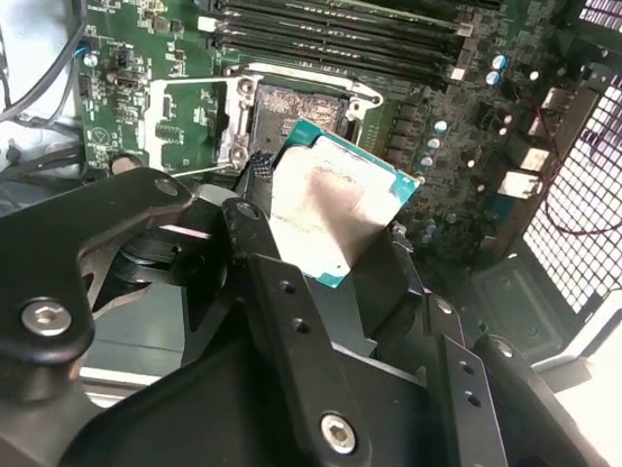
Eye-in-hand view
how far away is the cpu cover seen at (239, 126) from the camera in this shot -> 0.291m from the camera.
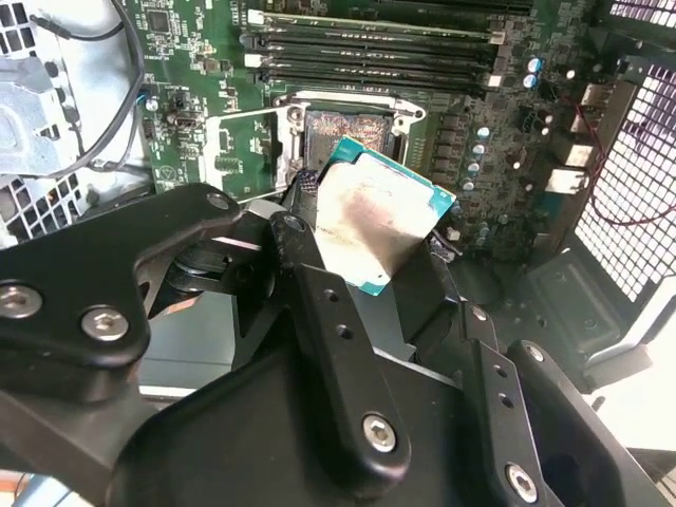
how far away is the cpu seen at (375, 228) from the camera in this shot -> 0.144m from the camera.
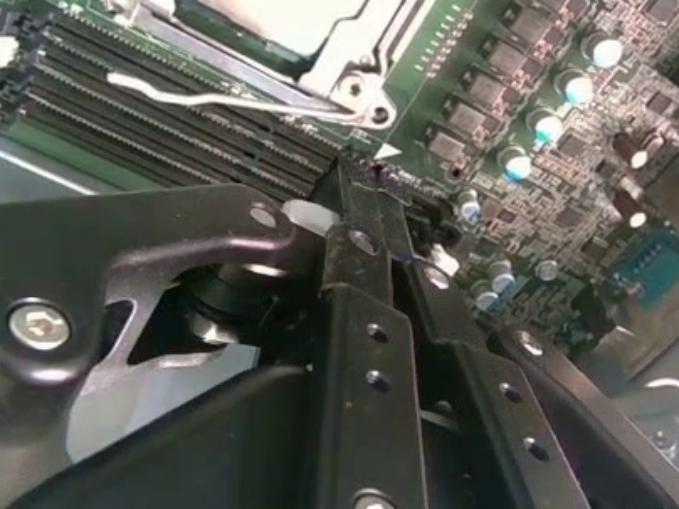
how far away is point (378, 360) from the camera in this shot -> 0.087m from the camera.
